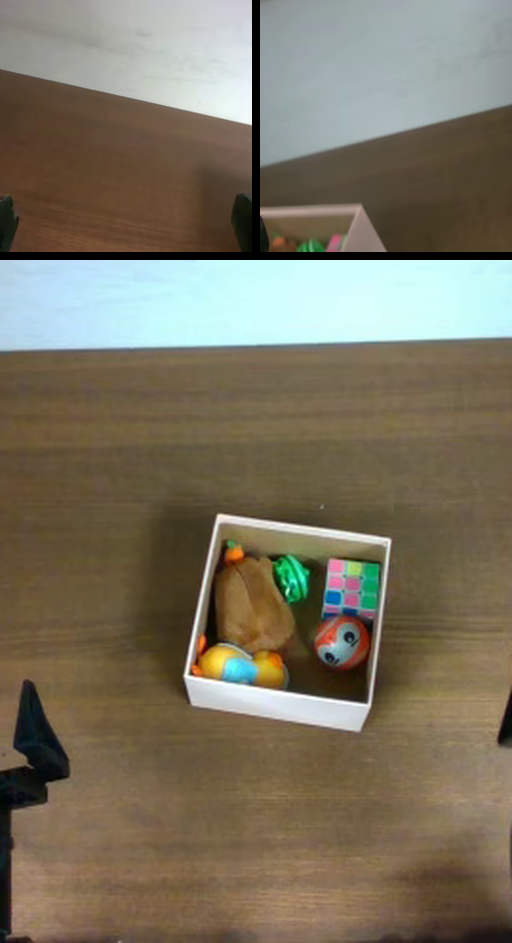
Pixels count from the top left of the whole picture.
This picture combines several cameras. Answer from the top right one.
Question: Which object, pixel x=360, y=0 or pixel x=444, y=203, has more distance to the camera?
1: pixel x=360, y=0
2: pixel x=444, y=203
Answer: 1

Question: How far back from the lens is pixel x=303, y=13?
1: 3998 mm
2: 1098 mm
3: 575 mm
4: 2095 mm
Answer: 3

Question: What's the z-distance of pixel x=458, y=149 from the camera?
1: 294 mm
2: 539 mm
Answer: 2

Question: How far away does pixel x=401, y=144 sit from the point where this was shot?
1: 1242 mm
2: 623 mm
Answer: 2

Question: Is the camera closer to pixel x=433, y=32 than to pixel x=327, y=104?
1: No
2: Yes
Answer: 2

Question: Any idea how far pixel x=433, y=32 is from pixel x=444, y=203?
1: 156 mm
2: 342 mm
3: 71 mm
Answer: 2

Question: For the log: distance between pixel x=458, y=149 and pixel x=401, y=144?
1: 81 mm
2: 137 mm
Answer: 2

